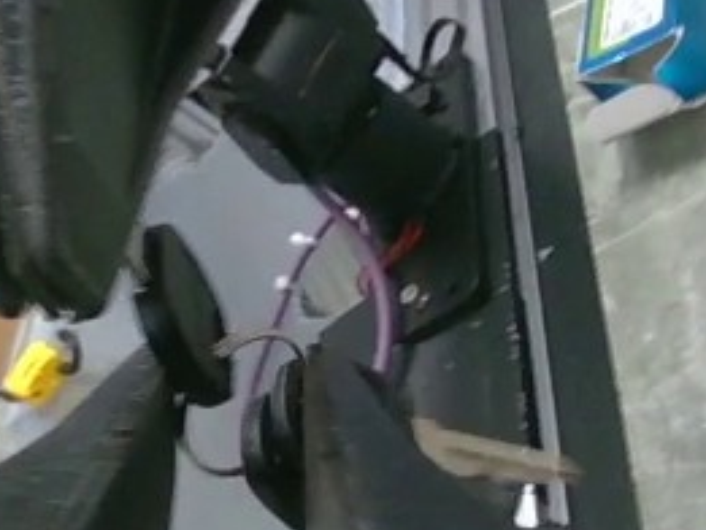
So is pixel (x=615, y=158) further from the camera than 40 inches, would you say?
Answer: Nope
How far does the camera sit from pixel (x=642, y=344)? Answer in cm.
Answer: About 41 centimetres from the camera.
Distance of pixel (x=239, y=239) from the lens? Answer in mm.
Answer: Roughly 737 millimetres from the viewpoint.
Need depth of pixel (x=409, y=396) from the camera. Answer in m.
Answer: It's about 0.50 metres away.
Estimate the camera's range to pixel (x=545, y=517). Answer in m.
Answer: 0.40 metres or so.
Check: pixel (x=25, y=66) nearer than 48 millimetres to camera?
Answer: Nope
